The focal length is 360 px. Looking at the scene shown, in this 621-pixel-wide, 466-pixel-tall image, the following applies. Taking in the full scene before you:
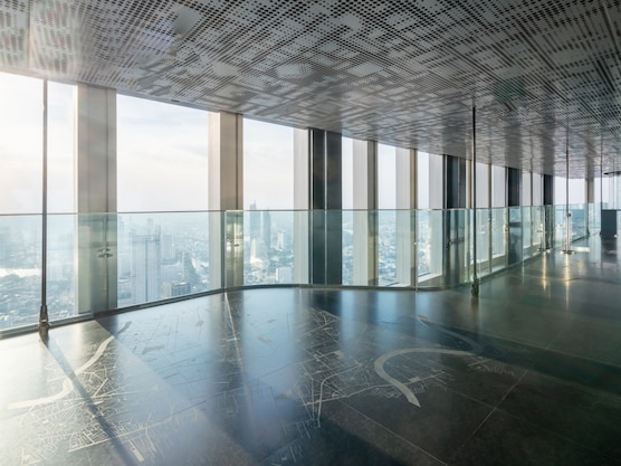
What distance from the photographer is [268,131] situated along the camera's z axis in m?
7.25

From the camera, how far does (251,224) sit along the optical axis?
6.24 meters

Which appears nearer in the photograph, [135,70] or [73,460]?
[73,460]

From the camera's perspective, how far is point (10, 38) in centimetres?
345

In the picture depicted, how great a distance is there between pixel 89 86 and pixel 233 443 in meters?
5.12

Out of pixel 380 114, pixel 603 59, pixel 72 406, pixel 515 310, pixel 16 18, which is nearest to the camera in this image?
pixel 72 406

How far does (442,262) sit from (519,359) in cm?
351

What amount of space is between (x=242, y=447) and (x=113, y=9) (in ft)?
11.1

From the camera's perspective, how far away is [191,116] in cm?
632

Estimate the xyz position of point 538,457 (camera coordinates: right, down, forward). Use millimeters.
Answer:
(1245, 1222, 1930)

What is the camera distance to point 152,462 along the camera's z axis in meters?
1.97

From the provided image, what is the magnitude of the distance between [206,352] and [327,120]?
4792 millimetres

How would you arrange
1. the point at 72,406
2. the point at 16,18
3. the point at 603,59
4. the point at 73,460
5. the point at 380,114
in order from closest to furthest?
1. the point at 73,460
2. the point at 72,406
3. the point at 16,18
4. the point at 603,59
5. the point at 380,114

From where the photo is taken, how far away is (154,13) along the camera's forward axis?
117 inches

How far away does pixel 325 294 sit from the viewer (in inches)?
229

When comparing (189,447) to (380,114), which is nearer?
(189,447)

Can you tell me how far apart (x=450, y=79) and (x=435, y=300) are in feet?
10.2

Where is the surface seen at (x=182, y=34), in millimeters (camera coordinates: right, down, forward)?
(-1185, -1846, 3336)

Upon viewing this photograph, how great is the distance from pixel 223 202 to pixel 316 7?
415 centimetres

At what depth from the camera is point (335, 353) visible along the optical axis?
3.42 metres

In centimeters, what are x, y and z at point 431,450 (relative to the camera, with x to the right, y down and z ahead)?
(69, 123, 201)

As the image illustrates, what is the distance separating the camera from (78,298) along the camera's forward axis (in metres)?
4.79

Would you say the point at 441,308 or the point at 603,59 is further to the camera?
the point at 441,308
